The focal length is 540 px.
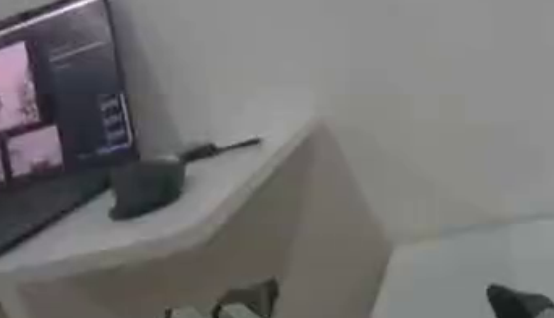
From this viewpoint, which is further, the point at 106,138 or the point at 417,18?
the point at 106,138

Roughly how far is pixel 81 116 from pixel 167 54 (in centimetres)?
14.1

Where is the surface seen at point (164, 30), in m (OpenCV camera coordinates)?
(-0.148, -0.174, 0.752)

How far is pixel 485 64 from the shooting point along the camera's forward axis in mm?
617

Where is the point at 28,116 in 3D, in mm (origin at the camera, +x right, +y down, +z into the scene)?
(-341, -60, 802)

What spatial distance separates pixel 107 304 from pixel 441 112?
658 millimetres

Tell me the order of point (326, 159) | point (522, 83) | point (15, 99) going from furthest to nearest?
point (15, 99)
point (326, 159)
point (522, 83)

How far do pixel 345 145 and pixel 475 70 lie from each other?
196 mm

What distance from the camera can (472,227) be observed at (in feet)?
2.257

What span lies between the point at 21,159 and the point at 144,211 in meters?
0.394

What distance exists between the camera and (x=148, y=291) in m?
0.924

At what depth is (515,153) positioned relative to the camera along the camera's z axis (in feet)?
2.091

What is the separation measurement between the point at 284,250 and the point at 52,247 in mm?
379

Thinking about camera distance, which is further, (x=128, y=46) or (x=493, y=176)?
(x=128, y=46)

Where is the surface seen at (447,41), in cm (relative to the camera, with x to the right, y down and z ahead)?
(20.8, -14.3, 62.5)

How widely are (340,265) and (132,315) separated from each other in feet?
1.300

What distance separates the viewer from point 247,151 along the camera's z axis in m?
0.619

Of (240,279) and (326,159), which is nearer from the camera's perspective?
(326,159)

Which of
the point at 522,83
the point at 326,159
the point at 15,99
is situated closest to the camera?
the point at 522,83

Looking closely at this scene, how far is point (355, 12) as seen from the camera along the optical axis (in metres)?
0.654

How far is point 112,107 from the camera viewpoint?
0.749m

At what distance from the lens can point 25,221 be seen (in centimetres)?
59.2

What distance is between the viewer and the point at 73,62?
0.770 m
